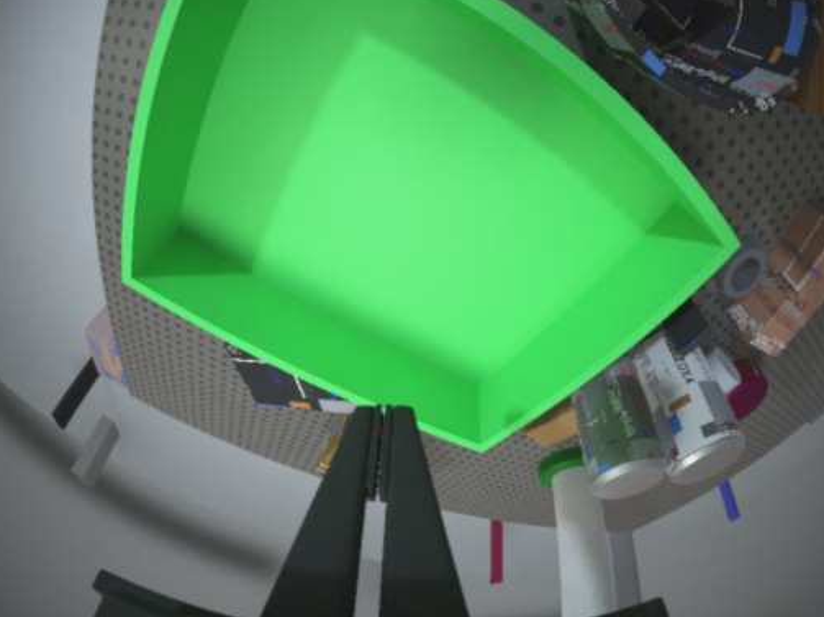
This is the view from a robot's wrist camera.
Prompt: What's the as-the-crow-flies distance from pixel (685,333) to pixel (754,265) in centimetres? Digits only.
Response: 9.3

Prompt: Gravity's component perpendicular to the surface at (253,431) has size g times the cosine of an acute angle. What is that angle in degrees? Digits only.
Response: 0

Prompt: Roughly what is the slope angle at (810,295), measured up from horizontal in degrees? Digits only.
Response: 0

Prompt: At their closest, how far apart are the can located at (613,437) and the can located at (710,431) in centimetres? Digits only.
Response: 2.7

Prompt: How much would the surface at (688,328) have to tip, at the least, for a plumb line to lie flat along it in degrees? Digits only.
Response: 0

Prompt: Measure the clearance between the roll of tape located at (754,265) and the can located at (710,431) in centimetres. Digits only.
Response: 5.0

